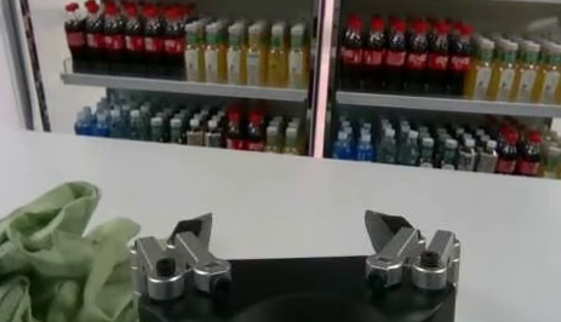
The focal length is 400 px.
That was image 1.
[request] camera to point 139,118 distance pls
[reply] 1.47m
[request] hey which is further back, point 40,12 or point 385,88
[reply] point 40,12
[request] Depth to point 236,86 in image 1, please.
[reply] 1.37m
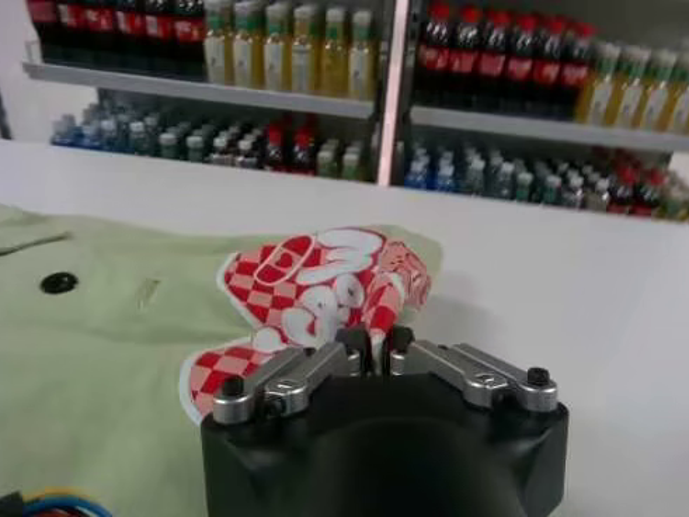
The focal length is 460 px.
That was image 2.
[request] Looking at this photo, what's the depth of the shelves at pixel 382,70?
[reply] 1.04m
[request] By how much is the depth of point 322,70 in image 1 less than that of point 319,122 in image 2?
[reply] 0.21m
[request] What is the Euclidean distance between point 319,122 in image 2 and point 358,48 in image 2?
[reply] 0.32m
